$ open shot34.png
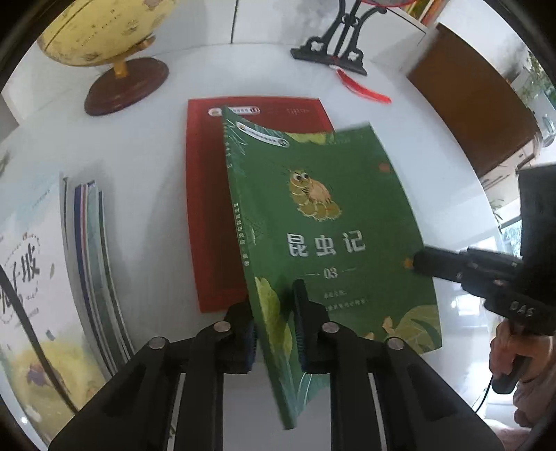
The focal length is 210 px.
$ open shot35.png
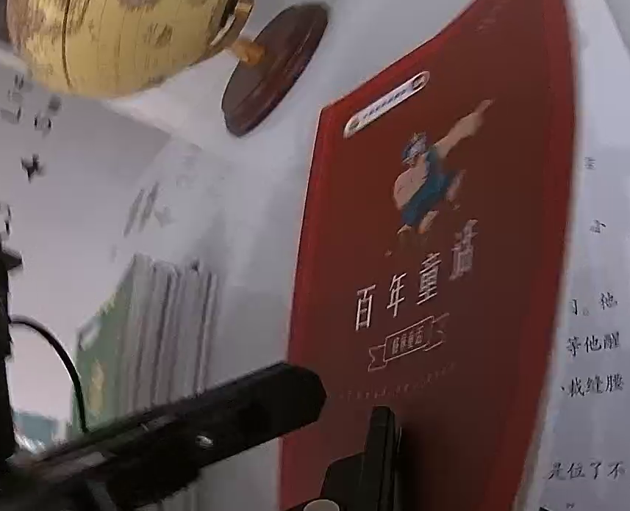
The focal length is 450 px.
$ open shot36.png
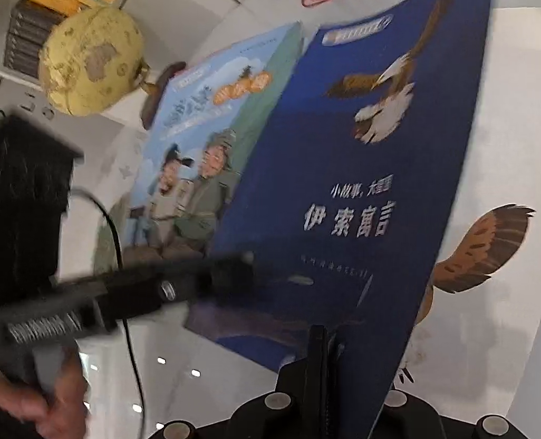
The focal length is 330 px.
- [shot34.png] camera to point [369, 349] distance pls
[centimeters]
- Roughly 6.6 centimetres from the viewpoint.
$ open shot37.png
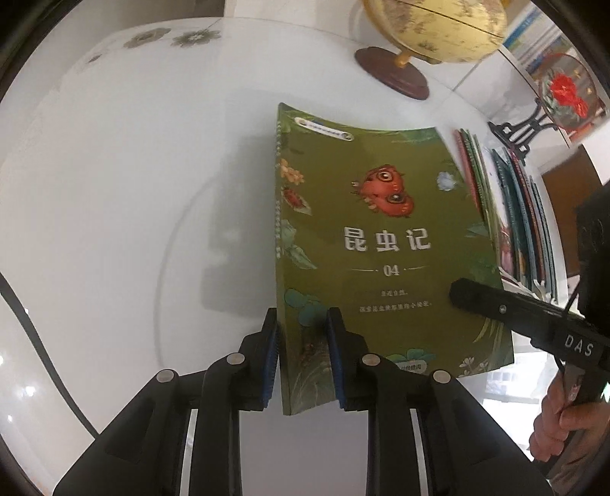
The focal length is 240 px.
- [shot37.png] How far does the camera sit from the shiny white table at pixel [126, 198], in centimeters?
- Somewhere near 13.3 centimetres.
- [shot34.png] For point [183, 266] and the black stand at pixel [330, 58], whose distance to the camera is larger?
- It would be the black stand at pixel [330, 58].
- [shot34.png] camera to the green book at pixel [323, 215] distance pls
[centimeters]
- Roughly 15.9 centimetres.
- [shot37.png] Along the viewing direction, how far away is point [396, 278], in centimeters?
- Depth: 14.0 centimetres.
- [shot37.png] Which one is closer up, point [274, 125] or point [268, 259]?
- Should be point [268, 259].
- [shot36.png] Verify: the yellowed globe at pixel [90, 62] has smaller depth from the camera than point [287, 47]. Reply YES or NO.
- NO
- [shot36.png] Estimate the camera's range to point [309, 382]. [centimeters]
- It's about 8.0 centimetres away.
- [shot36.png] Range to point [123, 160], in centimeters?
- That's 63.9 centimetres.
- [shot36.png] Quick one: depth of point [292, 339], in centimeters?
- Its depth is about 14.2 centimetres.
